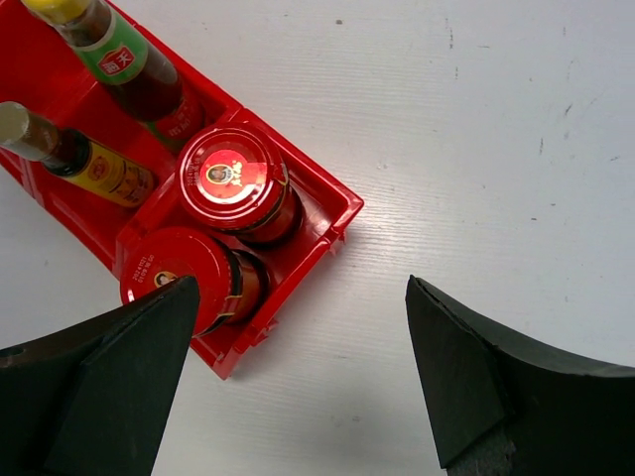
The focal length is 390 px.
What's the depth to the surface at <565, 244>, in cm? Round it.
Maybe 34 centimeters.
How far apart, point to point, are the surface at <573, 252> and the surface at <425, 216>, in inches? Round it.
~5 inches
